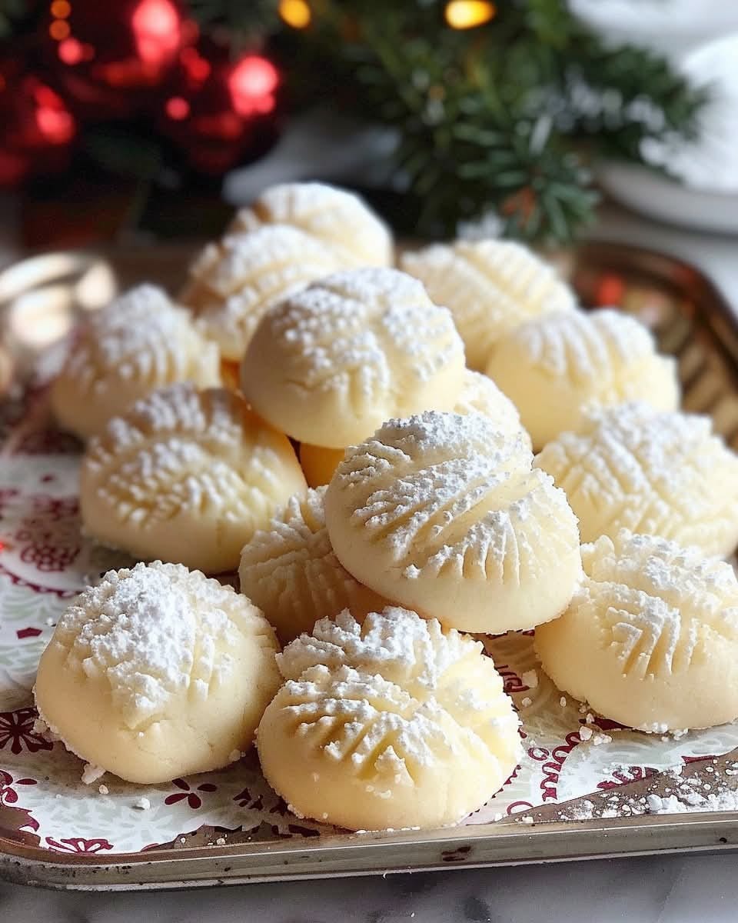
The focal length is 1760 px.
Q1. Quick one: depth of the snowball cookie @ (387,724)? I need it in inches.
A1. 11.9 inches.

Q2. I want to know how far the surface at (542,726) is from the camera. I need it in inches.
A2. Somewhere near 13.0 inches.

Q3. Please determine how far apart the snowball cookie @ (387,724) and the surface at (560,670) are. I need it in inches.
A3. Best guess: 1.8 inches.

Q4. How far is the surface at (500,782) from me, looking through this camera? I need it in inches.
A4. Roughly 12.2 inches from the viewpoint.

